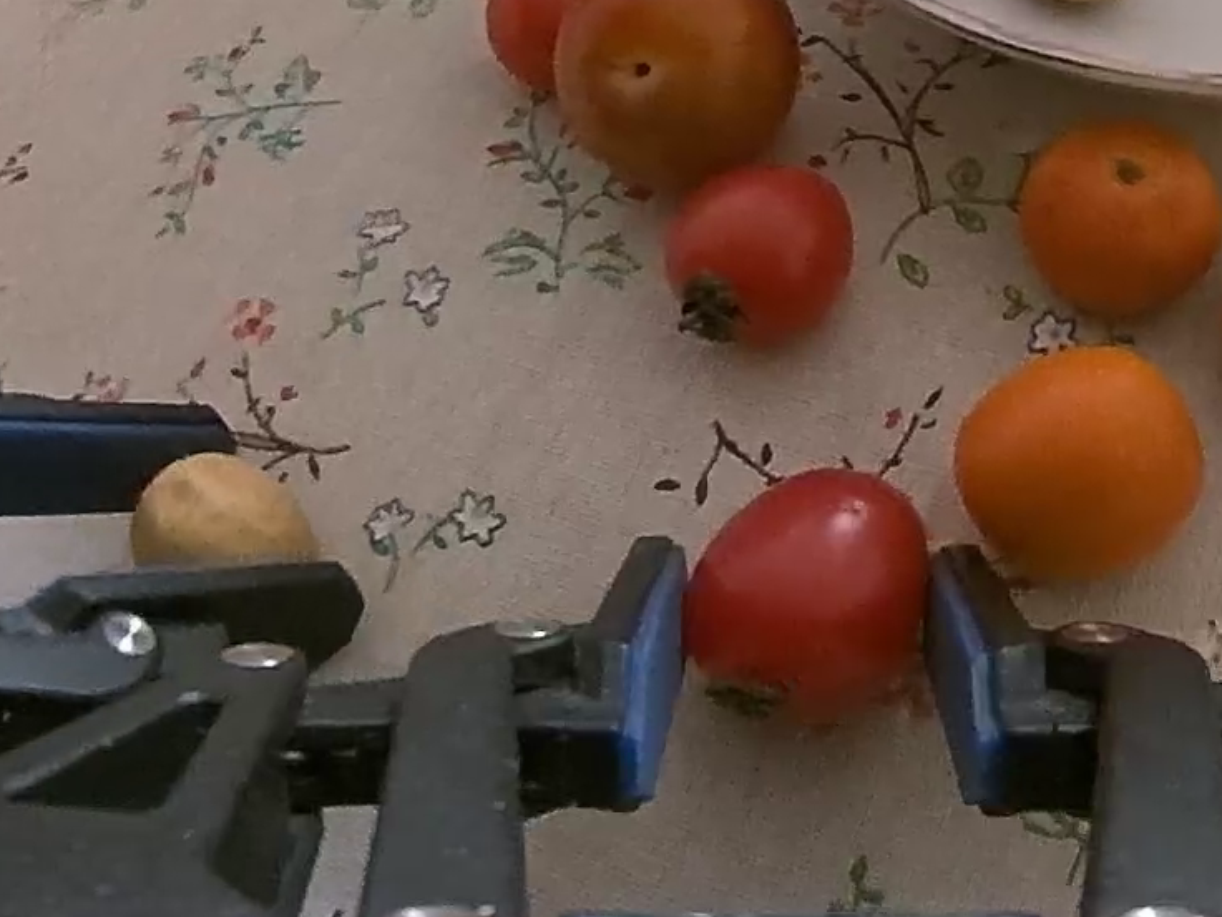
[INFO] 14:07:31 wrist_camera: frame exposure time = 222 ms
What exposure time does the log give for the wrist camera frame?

The log gives an exposure time of 222 ms.

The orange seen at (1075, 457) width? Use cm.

3.3 cm

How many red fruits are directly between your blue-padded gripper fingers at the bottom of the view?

Just one

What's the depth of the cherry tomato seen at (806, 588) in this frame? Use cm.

13.3 cm

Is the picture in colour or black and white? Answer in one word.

Colour

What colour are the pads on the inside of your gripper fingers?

Blue

